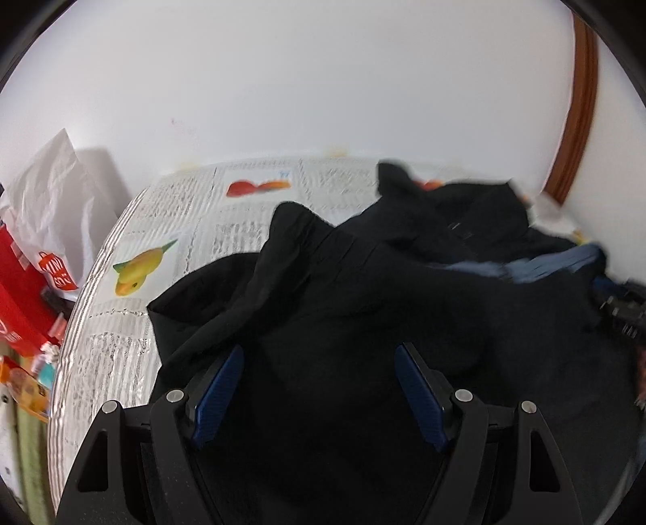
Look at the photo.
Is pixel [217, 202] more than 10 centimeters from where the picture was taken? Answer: Yes
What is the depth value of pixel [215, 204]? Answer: It's 26.8 centimeters away.
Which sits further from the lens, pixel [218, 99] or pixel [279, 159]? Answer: The farther one is pixel [279, 159].
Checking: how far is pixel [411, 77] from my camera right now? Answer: 27.0 centimeters, roughly.
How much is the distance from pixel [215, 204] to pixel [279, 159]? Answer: I'd say 14.3 centimeters.
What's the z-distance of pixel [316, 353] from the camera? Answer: About 12.3 centimeters.
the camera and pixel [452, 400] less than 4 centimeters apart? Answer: No
